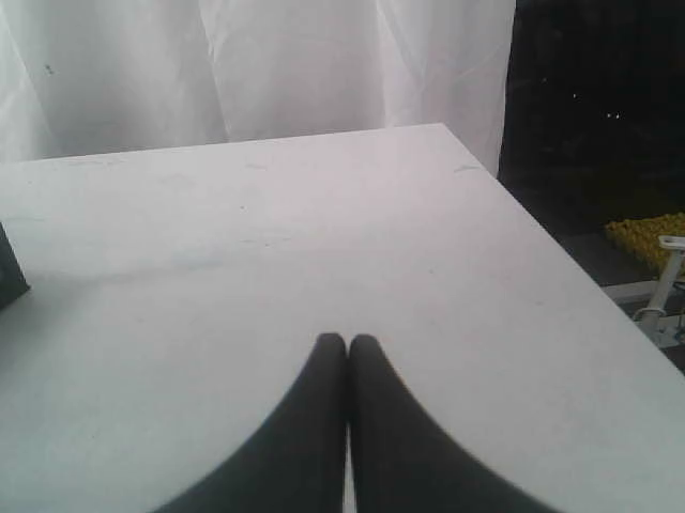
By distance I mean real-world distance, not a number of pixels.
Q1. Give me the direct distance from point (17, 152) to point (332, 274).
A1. 0.481 meters

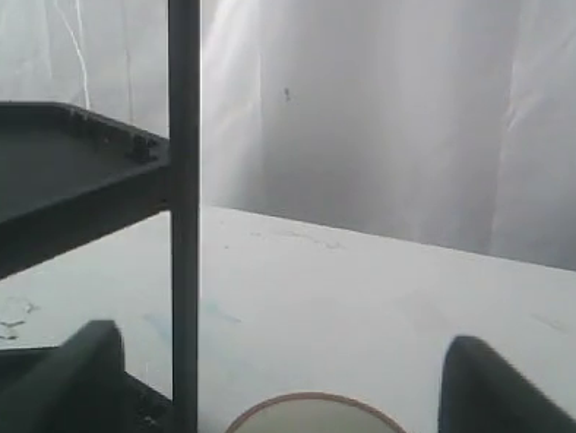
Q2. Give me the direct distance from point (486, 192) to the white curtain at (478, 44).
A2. 0.141 meters

